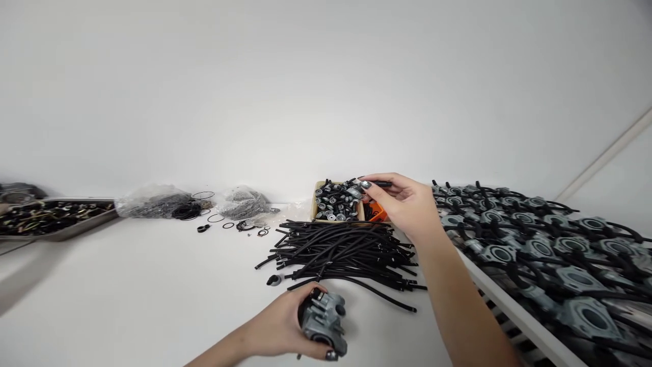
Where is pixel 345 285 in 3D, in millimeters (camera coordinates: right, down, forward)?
(42, 273, 317)

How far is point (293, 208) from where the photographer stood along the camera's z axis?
526 millimetres

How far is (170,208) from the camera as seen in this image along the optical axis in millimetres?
547

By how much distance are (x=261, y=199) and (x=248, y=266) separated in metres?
0.293

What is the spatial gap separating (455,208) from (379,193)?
1.063 ft

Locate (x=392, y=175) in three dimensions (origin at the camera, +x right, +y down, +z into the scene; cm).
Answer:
(8.5, -1.2, 19.8)

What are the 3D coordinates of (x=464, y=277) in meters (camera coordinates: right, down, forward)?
(0.153, 0.137, 0.173)

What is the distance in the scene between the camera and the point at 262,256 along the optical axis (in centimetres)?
38.0

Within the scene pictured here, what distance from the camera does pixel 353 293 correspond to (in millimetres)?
306

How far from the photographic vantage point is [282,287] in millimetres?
314

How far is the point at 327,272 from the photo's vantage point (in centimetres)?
33.9

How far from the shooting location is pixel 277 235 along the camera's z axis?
1.512ft

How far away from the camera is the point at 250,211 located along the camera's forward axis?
526 millimetres

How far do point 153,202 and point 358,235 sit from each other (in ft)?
2.333

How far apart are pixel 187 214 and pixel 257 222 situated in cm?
25.7

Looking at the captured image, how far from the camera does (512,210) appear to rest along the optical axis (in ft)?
1.329

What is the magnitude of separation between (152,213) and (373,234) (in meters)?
0.700
